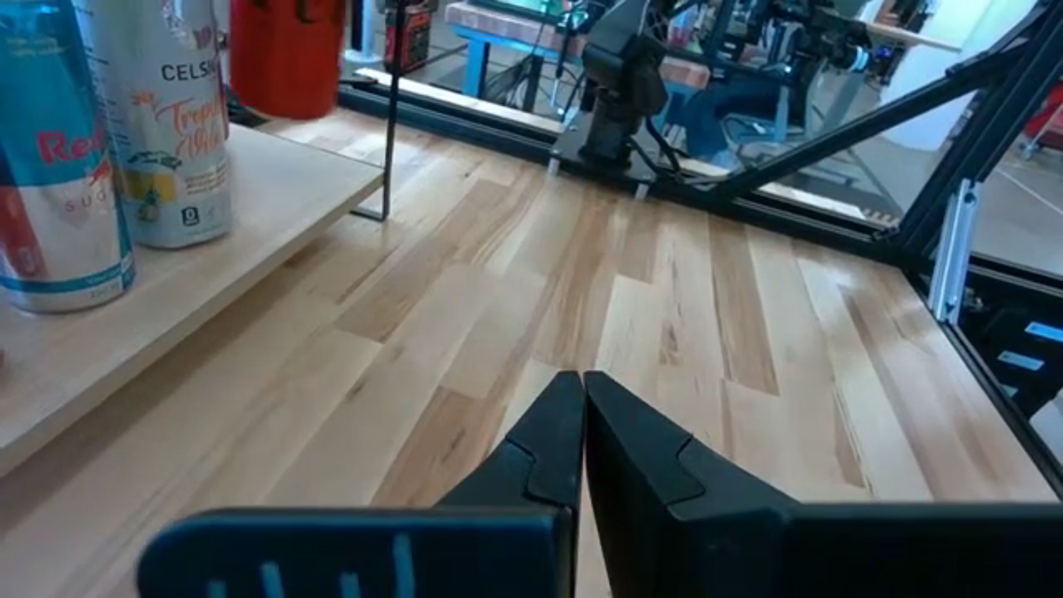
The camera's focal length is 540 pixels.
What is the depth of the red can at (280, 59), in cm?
30.5
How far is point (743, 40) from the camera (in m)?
2.014
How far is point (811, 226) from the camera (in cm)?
62.2
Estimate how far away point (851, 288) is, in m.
0.547
